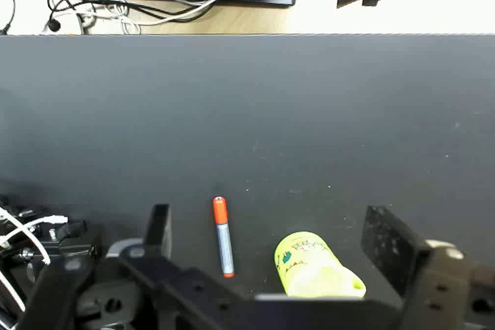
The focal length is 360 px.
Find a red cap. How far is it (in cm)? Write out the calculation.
Location: (221, 216)
Opposite edges: (218, 196), (221, 224)
Size in pixels = √((221 − 218)² + (224 − 196)²) = 28 px
Actual size ≈ 4.1 cm
Distance from the camera = focal length × actual size ÷ size in pixels = 360 × 4.1 ÷ 28 = 52.7 cm
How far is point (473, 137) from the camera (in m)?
0.51
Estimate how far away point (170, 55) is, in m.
0.47
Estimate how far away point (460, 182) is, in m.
0.53
